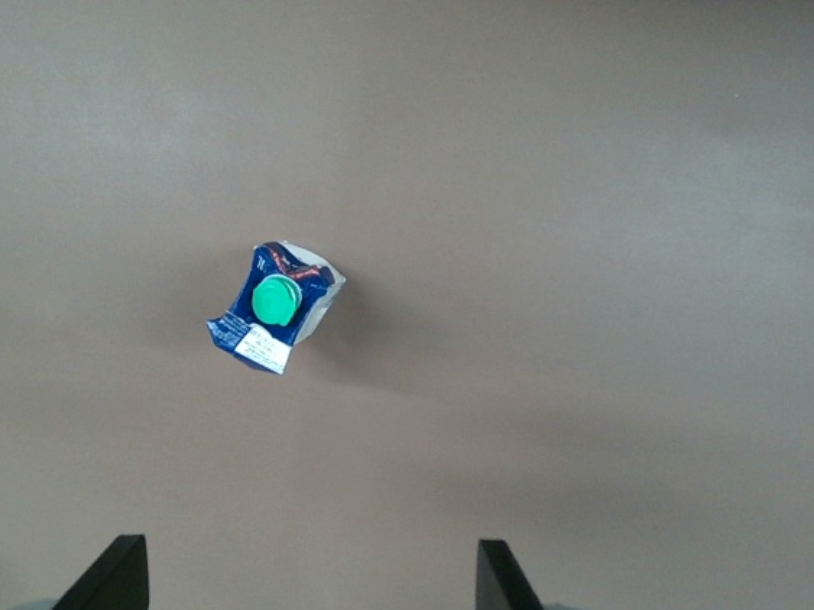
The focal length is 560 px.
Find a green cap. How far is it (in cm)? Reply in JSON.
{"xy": [275, 297], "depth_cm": 39.5}
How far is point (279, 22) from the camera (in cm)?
52.9
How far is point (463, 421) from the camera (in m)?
0.601
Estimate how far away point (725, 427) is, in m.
0.594
